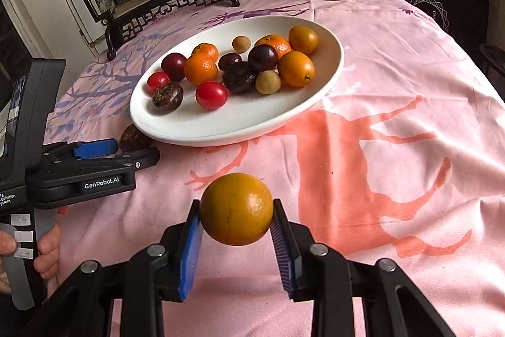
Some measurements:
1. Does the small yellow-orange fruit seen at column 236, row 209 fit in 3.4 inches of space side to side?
yes
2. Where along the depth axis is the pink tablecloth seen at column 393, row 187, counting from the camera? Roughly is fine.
6 inches
